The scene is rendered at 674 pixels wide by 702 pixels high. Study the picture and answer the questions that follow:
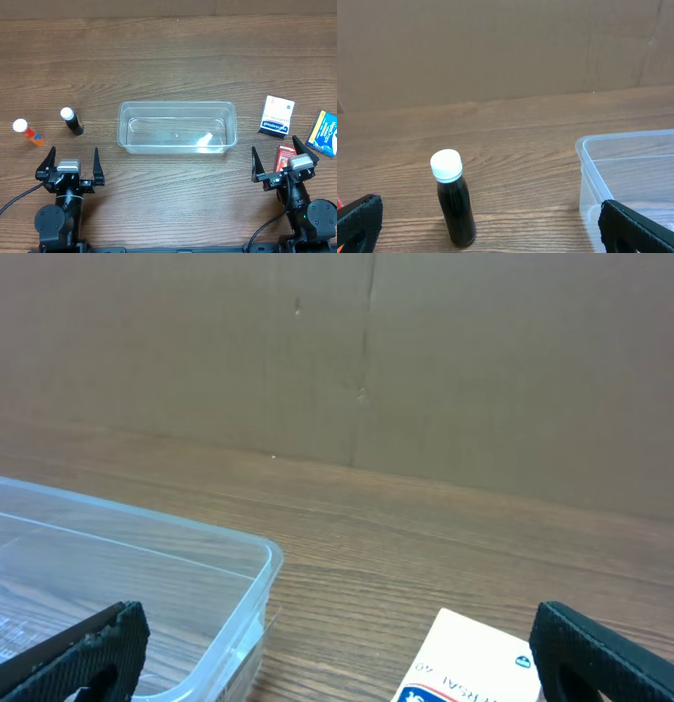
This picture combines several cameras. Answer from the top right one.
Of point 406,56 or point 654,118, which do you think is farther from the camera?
point 406,56

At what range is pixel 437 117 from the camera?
0.543 m

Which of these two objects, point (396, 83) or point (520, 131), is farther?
point (396, 83)

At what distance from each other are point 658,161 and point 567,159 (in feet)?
0.429

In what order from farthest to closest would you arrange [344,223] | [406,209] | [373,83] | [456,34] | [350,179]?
[373,83], [456,34], [350,179], [406,209], [344,223]

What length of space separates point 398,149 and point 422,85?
0.210 m

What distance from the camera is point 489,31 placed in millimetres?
523

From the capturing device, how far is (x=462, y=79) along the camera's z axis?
0.577 meters

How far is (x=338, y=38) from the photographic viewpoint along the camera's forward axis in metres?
0.501

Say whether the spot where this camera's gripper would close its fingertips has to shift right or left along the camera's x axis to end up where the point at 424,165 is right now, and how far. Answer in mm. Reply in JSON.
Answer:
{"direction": "left", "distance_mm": 133}

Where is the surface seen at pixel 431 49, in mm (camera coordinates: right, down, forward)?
(-177, -184, 533)

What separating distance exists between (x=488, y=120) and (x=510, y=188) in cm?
21.6

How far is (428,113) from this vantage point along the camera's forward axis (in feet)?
1.856

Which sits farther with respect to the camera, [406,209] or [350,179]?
[350,179]

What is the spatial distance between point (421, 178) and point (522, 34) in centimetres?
38.7

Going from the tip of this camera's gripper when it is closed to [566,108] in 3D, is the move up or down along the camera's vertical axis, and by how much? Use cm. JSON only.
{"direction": "up", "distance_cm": 7.6}

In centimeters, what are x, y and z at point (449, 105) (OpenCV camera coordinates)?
(-15.0, -5.8, 60.5)

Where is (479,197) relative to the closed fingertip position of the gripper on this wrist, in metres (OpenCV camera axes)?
(-0.030, 0.066, 0.226)

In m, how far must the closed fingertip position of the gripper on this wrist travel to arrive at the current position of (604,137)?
0.197

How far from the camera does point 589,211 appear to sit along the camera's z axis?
289mm

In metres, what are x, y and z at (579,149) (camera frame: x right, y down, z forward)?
(0.077, 0.025, 0.245)

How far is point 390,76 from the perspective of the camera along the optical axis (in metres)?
0.558

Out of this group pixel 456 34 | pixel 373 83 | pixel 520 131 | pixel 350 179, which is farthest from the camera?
pixel 373 83

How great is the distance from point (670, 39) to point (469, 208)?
618 millimetres

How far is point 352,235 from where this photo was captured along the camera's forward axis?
0.073 meters

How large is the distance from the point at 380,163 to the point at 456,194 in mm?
260

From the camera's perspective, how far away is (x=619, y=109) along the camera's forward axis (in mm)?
524
